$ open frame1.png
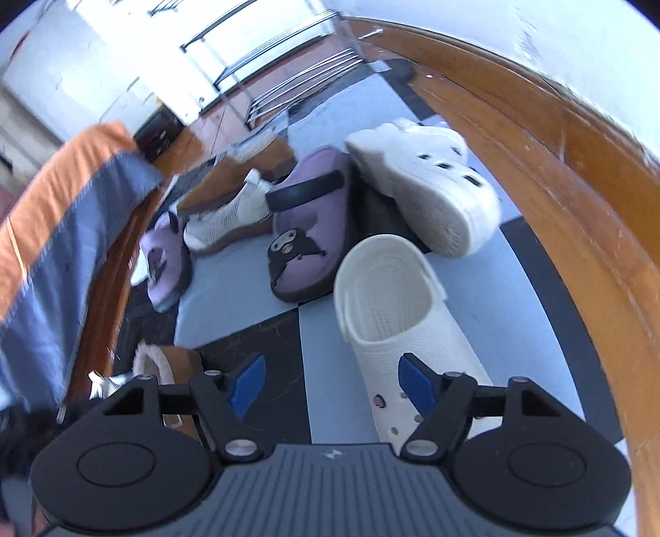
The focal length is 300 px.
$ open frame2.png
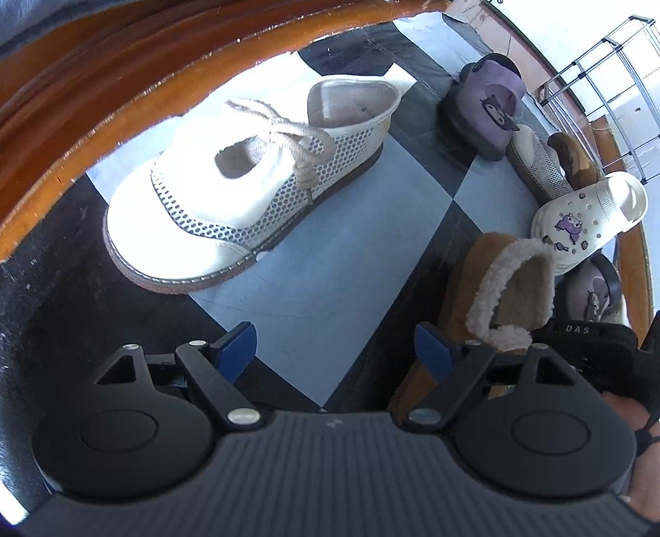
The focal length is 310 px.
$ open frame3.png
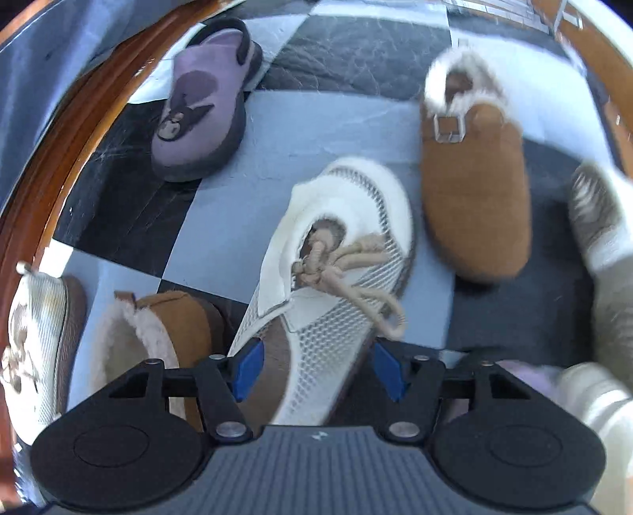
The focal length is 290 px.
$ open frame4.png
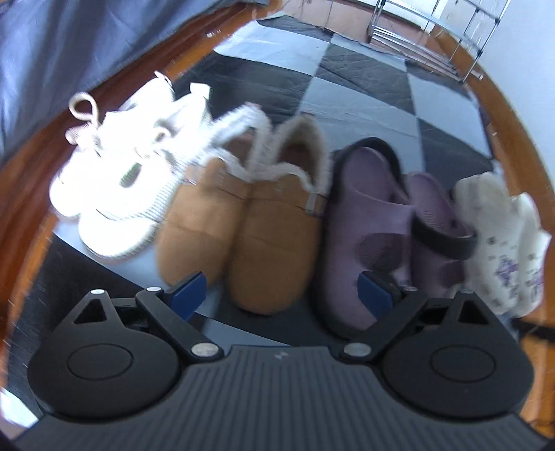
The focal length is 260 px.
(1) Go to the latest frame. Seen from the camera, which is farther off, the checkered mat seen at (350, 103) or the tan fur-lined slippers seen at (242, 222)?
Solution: checkered mat
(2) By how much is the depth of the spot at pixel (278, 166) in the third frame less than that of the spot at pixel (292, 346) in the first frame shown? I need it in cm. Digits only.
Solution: 8.5
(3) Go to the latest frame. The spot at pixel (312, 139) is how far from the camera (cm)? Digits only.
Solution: 30.6
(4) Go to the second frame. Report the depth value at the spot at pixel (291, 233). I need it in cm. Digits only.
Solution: 25.3
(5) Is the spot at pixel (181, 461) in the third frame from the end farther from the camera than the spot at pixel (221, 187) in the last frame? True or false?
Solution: False.
